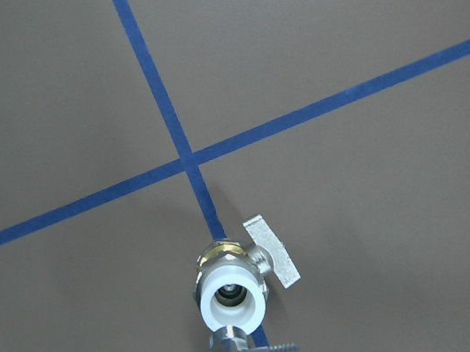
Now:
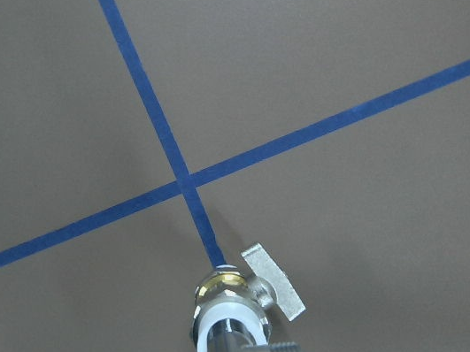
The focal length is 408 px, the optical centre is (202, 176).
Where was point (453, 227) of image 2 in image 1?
[440, 203]
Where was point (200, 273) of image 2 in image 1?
[202, 246]
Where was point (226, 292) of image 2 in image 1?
[227, 256]
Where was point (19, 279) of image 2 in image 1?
[30, 253]
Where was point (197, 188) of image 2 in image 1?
[199, 166]
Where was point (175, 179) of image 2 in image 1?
[179, 157]
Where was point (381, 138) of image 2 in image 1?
[372, 118]
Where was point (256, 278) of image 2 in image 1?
[255, 246]
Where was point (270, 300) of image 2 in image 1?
[268, 267]
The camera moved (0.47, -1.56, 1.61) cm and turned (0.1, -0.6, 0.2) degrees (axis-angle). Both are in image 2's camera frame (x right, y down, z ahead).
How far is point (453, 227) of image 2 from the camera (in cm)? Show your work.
In image 1: (440, 203)
Lens distortion: small
Without the rotation = (440, 203) rotated by (-0.1, 0.6, -0.2) degrees = (446, 203)
Shift in y = 203 − 227 = -24 px
Pixels from centre = 203 − 176 = 27 px
Depth = (focal length × move down − pixels from centre × move ahead) / shift = (408 × (-1.56) − 27 × 1.61) / (-24) = (-636.48 − 43.47) / (-24) = -679.95 / (-24) = 28.3 cm
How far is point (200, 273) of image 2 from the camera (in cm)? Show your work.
In image 1: (202, 246)
Lens distortion: small
Without the rotation = (202, 246) rotated by (-0.1, 0.6, -0.2) degrees = (207, 247)
Shift in y = 247 − 273 = -26 px
Pixels from centre = 247 − 176 = 71 px
Depth = (focal length × move down − pixels from centre × move ahead) / shift = (408 × (-1.56) − 71 × 1.61) / (-26) = (-636.48 − 114.31) / (-26) = -750.79 / (-26) = 28.9 cm
